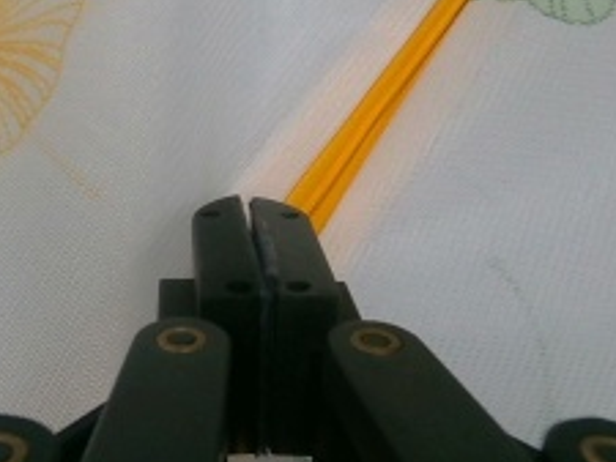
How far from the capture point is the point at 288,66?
13.8cm

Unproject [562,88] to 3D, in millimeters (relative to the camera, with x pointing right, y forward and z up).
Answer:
(57, 149, 32)

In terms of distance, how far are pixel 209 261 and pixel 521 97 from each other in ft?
0.301

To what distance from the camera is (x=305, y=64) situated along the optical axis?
0.139 m

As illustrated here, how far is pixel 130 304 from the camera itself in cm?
11.4

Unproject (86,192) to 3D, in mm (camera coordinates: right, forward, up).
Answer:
(-47, 120, 8)

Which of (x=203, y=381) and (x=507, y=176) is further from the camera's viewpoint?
(x=507, y=176)

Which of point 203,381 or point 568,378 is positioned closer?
point 203,381

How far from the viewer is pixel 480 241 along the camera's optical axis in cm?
13.4

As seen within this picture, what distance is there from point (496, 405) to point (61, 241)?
0.307ft

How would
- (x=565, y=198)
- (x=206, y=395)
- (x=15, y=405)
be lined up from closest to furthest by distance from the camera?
(x=206, y=395) → (x=15, y=405) → (x=565, y=198)

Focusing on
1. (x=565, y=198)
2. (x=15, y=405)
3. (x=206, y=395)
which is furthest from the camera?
(x=565, y=198)

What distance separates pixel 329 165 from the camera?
13.3cm

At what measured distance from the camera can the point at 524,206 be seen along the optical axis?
0.453 feet

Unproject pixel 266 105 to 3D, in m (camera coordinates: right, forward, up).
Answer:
(-0.010, 0.135, 0.028)

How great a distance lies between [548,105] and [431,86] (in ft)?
0.089

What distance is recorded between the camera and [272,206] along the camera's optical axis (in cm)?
10.5

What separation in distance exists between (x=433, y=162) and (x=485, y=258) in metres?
0.023

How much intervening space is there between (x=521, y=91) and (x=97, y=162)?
0.097 metres

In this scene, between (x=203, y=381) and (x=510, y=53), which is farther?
(x=510, y=53)

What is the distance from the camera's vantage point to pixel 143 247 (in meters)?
0.119

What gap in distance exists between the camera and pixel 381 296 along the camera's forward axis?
0.415 feet
